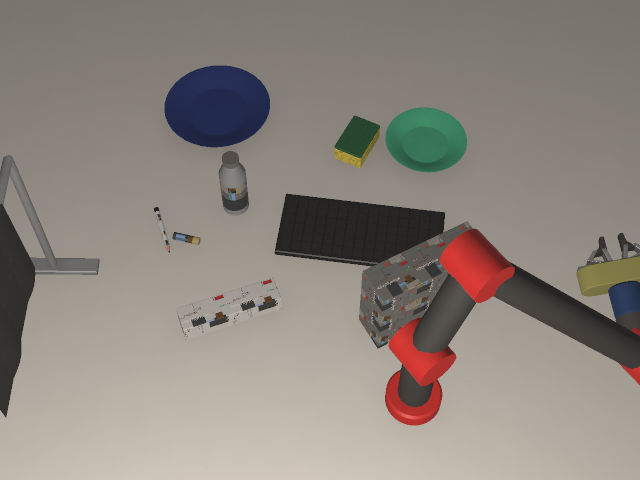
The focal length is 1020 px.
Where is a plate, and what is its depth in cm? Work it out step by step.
Pixel: (426, 139)
Edge pixels: (385, 139), (466, 139)
Apparent size = 466 - 385 = 81 px
Actual size ~ 15.8 cm
Distance = focal length * actual size / apparent size = 1020 * 15.8 / 81 = 199.0 cm
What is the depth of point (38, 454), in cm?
165.4
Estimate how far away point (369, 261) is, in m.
1.833
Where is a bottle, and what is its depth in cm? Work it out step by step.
Pixel: (233, 184)
Edge pixels: (220, 184), (246, 181)
Apparent size = sqrt((246 - 220)**2 + (184 - 181)**2) = 26 px
Actual size ~ 4.7 cm
Distance = focal length * actual size / apparent size = 1020 * 4.7 / 26 = 184.4 cm
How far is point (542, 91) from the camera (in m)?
2.065
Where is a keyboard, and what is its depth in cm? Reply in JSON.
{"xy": [351, 230], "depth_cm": 186.5}
